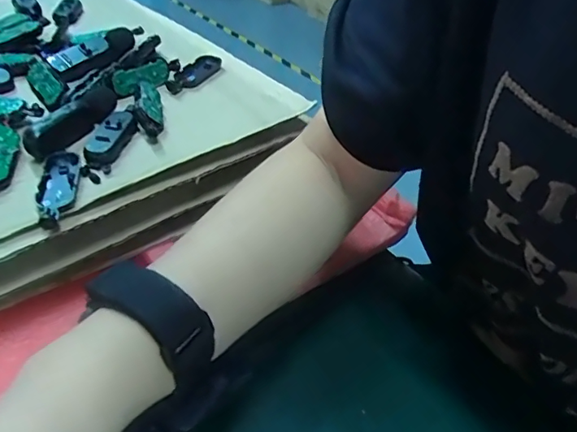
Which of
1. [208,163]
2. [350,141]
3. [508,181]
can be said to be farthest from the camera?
[208,163]

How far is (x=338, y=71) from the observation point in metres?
0.263

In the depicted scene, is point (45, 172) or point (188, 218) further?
point (188, 218)

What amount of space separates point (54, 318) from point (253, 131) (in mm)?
165

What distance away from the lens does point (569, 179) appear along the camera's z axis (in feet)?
0.612

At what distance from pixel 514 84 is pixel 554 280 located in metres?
0.083

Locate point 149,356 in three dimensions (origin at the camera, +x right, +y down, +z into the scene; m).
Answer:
(-0.054, 0.054, 0.196)

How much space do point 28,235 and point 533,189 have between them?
0.233 meters

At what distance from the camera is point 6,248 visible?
24.4 centimetres

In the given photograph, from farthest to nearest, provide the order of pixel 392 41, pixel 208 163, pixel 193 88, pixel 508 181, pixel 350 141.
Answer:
pixel 193 88 > pixel 208 163 > pixel 350 141 > pixel 392 41 > pixel 508 181

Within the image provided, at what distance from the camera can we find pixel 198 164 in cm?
31.5

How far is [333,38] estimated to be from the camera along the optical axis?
0.280 metres

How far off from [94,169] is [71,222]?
0.041 metres

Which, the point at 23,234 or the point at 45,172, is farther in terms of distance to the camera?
the point at 45,172

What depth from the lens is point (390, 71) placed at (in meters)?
0.245

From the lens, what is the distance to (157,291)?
211 millimetres

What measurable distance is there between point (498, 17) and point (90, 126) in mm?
237

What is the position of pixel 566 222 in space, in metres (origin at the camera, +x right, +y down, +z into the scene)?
(0.108, 0.002, 0.196)

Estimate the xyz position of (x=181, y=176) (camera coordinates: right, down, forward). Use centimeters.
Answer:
(-6.6, -2.4, 31.1)

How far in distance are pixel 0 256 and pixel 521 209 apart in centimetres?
23.7

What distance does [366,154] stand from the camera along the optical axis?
0.886 feet

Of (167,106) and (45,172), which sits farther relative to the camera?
(167,106)

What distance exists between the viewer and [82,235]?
0.888ft
